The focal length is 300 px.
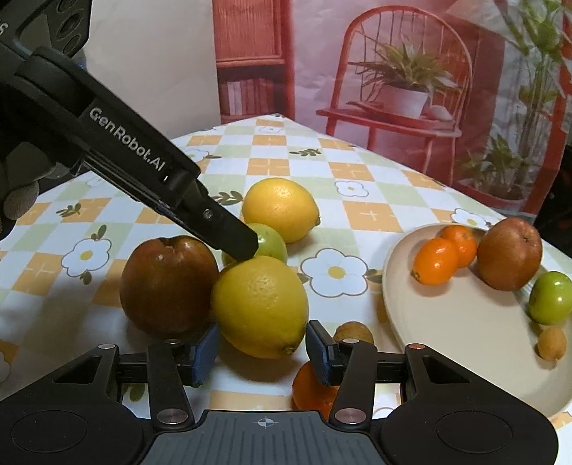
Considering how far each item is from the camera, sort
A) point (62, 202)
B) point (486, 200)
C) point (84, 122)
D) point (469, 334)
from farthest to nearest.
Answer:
1. point (486, 200)
2. point (62, 202)
3. point (469, 334)
4. point (84, 122)

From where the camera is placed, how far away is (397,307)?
0.196 m

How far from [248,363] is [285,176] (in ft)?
0.842

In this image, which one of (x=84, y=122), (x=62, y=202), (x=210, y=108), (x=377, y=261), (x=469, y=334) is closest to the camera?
(x=84, y=122)

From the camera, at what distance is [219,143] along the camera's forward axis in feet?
1.556

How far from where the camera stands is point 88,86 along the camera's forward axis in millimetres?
72

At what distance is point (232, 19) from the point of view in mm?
649

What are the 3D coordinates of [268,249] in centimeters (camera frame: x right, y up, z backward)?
(-1.2, -1.2, -20.4)

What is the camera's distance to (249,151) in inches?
17.34

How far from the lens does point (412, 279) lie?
0.227 meters

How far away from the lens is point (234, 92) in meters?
0.775

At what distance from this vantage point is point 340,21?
0.646 meters

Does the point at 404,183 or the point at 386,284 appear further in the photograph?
the point at 404,183

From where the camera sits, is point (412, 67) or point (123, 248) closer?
point (123, 248)

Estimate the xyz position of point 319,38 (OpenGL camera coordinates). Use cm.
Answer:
(9.8, 51.4, -68.0)

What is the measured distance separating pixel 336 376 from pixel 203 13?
1179 millimetres

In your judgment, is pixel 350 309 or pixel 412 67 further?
pixel 412 67

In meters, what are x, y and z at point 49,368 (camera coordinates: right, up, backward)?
(-0.165, -0.092, -0.147)

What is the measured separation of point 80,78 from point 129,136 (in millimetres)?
27

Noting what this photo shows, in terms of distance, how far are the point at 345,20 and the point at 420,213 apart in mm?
626

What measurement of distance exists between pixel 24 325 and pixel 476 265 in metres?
0.403

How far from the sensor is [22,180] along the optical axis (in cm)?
10.3

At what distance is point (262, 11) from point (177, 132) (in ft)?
2.164
